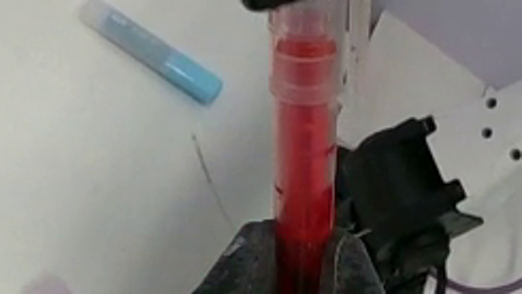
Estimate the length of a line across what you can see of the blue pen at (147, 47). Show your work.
Actual size ≈ 11.9 cm
Endpoints: (85, 5), (217, 95)
Size in the image = sqrt((217 - 85)^2 + (95 - 5)^2) = 160 px
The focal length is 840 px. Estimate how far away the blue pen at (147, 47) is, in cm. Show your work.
Depth = focal length * actual size / size in the image = 840 * 11.9 / 160 = 62.5 cm
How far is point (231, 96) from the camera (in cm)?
66.5
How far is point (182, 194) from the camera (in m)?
0.592
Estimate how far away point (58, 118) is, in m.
0.568
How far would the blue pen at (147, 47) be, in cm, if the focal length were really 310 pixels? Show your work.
Depth = focal length * actual size / size in the image = 310 * 11.9 / 160 = 23.1 cm
